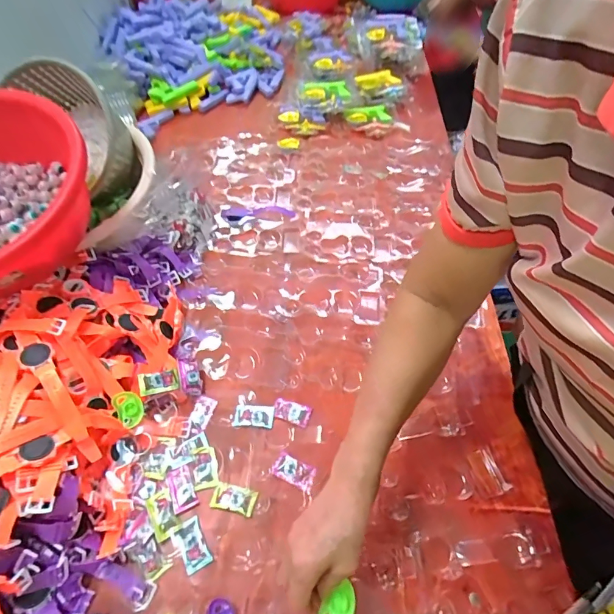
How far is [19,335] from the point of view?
0.480 metres

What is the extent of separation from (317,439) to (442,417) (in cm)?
17.4

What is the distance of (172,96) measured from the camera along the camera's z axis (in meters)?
1.009

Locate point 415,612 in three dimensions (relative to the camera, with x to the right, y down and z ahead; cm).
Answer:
(11.7, 33.0, 42.8)

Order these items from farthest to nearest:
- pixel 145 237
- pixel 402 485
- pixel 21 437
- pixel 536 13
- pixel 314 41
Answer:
1. pixel 314 41
2. pixel 145 237
3. pixel 402 485
4. pixel 21 437
5. pixel 536 13

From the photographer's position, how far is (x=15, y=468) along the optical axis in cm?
40.9

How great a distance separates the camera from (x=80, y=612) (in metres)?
0.422

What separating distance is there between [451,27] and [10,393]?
1543 millimetres

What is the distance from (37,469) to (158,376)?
6.51 inches

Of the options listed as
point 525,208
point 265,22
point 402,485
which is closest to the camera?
point 525,208

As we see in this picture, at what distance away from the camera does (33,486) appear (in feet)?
1.351

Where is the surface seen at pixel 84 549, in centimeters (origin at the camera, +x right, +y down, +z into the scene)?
(-24.7, 27.0, 44.0)

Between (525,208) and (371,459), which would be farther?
(371,459)

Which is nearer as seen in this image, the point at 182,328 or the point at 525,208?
the point at 525,208

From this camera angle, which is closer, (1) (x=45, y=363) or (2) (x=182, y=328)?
(1) (x=45, y=363)

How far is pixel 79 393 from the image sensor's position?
492 mm

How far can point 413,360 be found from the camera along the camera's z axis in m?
0.383

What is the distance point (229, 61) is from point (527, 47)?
1083 mm

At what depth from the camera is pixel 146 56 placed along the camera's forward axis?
3.282 feet

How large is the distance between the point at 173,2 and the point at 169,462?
3.996 feet

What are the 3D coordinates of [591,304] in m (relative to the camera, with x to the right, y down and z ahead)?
(0.166, -0.001, 0.231)

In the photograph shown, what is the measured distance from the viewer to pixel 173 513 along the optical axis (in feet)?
1.575

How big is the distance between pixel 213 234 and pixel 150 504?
45.7 centimetres
